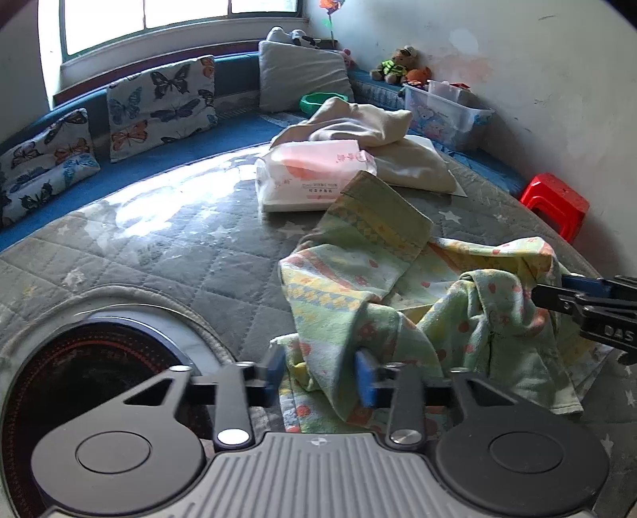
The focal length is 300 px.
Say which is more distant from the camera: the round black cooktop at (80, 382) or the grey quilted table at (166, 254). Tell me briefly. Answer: I think the grey quilted table.
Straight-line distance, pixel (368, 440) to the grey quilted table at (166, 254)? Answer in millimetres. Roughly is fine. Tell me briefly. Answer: Roughly 275 millimetres.
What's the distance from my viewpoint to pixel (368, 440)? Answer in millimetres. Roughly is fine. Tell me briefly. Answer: Close to 60 millimetres.
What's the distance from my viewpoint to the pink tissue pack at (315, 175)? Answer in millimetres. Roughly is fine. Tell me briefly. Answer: It's roughly 300 millimetres from the lens.
